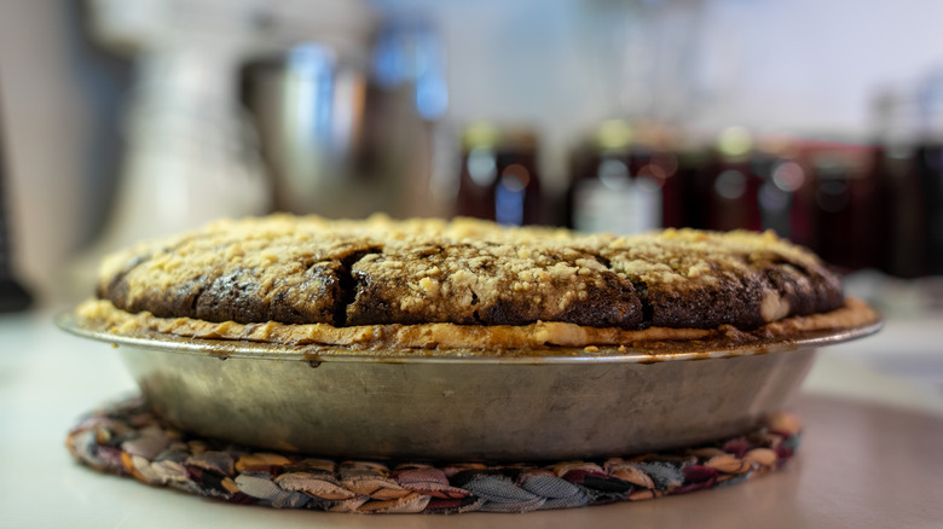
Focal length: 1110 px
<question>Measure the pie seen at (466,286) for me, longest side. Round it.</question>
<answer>~9 inches</answer>
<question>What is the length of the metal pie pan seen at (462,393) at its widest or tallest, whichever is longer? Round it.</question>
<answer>~10 inches</answer>
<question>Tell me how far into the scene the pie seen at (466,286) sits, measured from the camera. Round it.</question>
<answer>~13 inches</answer>
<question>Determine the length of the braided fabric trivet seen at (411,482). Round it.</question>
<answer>~8 inches</answer>
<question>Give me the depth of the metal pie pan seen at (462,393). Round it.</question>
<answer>~13 inches</answer>
